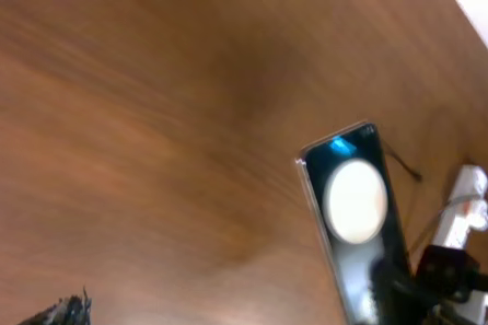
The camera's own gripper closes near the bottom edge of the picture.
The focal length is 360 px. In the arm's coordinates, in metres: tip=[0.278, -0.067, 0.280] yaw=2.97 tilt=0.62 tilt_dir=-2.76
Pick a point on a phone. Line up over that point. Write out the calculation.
Phone: pixel (341, 165)
Spot straight below the gripper: (103, 193)
Gap right in the picture ≈ 0.115 m
Gap up in the picture ≈ 0.034 m
Picture right, in the arm's axes = (cos(yaw), sin(yaw)) = (cos(2.97), sin(2.97)) = (-0.985, 0.171)
Picture up, in the arm's axes = (-sin(yaw), cos(yaw)) = (-0.171, -0.985)
Move = gap right × picture right + gap up × picture up = 0.115 × (-0.985, 0.171) + 0.034 × (-0.171, -0.985) = (-0.119, -0.014) m
Goal = tip + move = (0.278, -0.067) + (-0.119, -0.014) = (0.159, -0.081) m
Distance to move = √((-0.119)² + (-0.014)²) = 0.120 m
Already lined up (within 0.02 m)? 0.120 ≥ 0.02, so no
